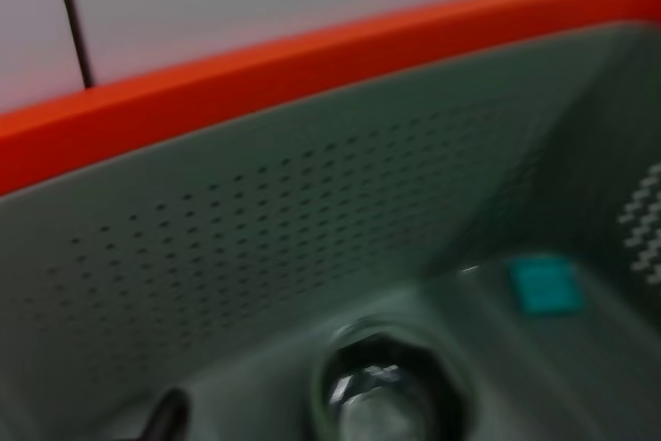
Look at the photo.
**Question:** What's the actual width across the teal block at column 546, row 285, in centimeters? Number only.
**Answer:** 3.9

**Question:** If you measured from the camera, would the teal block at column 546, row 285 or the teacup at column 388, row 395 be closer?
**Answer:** teacup

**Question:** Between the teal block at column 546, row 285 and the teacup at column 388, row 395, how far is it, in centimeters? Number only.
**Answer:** 11.9

